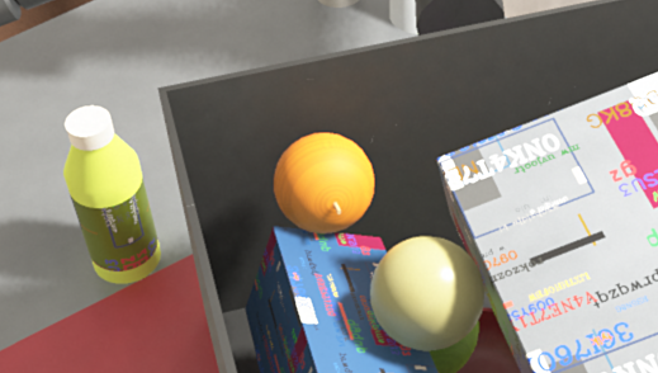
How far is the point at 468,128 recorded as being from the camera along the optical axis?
68.0 cm

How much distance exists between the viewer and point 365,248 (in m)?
0.617

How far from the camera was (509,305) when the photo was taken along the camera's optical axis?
1.598 feet

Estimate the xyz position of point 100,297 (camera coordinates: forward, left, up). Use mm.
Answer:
(767, 173, -84)

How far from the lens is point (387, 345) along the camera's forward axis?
1.792 feet

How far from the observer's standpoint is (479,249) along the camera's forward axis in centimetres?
50.7

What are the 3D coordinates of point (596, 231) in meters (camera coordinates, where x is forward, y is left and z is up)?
(0.497, -0.131, -0.022)

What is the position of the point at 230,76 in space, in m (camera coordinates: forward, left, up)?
(0.597, 0.058, 0.064)

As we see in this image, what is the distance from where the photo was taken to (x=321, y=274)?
58.1 centimetres

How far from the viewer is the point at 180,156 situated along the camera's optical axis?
55.2 cm

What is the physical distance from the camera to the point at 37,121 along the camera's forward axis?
0.907 m

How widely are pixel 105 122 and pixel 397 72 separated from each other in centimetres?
20.3

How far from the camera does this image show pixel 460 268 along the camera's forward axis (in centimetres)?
52.2
